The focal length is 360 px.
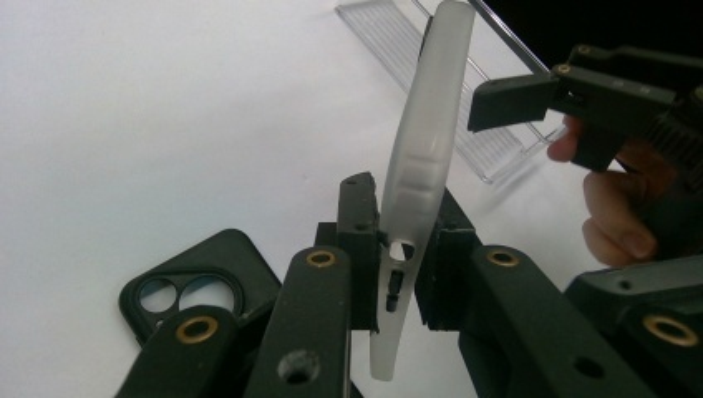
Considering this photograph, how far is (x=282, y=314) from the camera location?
0.059 metres

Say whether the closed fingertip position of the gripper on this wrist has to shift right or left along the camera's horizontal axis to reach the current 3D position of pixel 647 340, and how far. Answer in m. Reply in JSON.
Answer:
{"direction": "right", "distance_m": 0.036}

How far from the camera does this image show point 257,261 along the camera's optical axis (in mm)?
220

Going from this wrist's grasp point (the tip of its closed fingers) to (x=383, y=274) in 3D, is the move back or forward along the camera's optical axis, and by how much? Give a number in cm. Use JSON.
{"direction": "back", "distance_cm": 2.5}

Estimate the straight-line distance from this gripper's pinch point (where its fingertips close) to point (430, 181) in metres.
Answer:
0.038

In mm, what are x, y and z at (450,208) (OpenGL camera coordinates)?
(25, -2, -88)

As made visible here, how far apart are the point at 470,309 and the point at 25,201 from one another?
23.8cm

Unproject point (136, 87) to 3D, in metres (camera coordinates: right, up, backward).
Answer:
(-0.152, 0.079, -0.254)

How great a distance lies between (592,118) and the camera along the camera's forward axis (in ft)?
0.551

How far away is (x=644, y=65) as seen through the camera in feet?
0.595

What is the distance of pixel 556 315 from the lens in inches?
2.22

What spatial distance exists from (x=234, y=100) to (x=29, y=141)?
12.9 cm

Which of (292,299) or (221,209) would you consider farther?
(221,209)

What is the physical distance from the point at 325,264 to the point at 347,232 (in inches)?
0.43

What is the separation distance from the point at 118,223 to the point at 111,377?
0.083 m

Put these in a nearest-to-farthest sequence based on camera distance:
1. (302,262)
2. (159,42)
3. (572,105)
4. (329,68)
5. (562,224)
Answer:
(302,262)
(572,105)
(159,42)
(329,68)
(562,224)

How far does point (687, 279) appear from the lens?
0.093 meters

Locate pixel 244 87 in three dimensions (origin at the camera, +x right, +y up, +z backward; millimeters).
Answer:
(-85, 90, -291)

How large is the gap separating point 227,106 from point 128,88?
0.220ft

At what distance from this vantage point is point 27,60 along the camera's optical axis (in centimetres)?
23.2

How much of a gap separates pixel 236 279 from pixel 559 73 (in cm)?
20.1

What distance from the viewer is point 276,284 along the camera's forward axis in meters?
0.218

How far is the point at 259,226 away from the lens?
242 mm

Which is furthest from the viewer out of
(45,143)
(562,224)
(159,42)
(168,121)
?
(562,224)

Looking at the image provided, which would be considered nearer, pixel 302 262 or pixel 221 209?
pixel 302 262

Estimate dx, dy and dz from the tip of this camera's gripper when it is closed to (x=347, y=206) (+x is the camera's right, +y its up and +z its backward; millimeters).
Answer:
(-11, 5, 20)

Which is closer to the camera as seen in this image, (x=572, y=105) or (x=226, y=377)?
(x=226, y=377)
